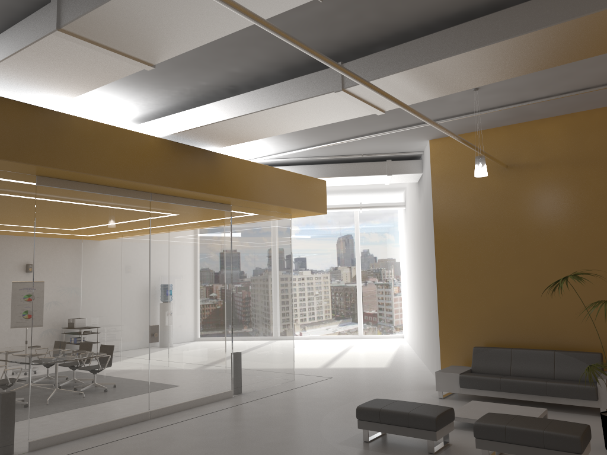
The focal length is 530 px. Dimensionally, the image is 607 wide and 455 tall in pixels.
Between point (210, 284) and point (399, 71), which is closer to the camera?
point (399, 71)

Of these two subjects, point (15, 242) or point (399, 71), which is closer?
point (399, 71)

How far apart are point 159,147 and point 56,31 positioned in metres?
2.96

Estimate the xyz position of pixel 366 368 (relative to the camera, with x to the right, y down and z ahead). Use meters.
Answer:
(1.36, 3.08, 11.45)

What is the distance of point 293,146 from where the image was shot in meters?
10.1

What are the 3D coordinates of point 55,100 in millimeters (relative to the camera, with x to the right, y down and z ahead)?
(-2938, -1506, 6226)

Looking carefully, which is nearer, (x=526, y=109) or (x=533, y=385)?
(x=533, y=385)

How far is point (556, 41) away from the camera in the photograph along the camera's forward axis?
491 cm

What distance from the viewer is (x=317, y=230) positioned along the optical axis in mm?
18055

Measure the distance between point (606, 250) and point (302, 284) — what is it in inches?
435

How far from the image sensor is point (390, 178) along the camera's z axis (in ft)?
37.0

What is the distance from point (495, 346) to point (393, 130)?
4079 mm

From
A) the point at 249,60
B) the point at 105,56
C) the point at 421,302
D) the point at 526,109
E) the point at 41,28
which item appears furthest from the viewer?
the point at 421,302

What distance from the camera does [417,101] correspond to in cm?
631

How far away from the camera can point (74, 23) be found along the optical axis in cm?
444

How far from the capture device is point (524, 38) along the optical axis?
15.8ft

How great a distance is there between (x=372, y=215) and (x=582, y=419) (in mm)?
11449

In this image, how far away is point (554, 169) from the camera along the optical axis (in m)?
8.56

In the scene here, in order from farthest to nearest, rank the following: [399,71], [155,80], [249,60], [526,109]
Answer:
[526,109] > [155,80] > [249,60] > [399,71]

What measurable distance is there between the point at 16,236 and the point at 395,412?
4868mm

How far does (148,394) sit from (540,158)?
718 centimetres

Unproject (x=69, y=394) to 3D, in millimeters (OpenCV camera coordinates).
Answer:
(-2933, 2100, 6594)

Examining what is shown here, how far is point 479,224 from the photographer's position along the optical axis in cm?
921
